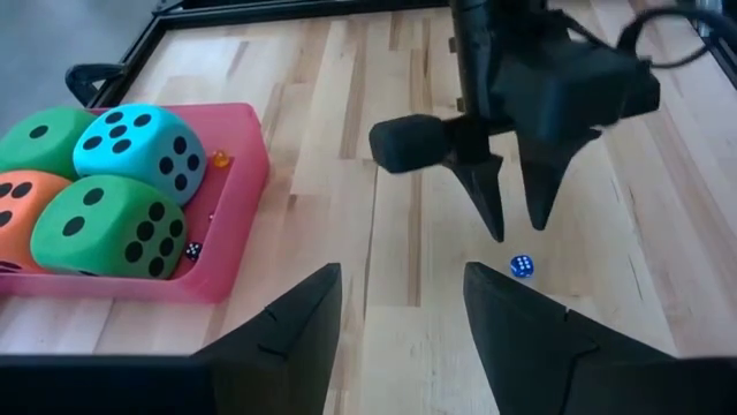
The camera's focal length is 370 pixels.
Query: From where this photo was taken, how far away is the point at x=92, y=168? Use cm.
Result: around 31.8 centimeters
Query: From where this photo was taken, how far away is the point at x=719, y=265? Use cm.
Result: around 28.4 centimeters
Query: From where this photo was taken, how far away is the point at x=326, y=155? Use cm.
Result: around 39.7 centimeters
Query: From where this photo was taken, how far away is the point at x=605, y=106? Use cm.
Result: around 18.1 centimeters
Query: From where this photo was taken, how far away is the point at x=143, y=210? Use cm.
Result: around 29.7 centimeters
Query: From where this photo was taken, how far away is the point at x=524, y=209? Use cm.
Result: around 33.2 centimeters
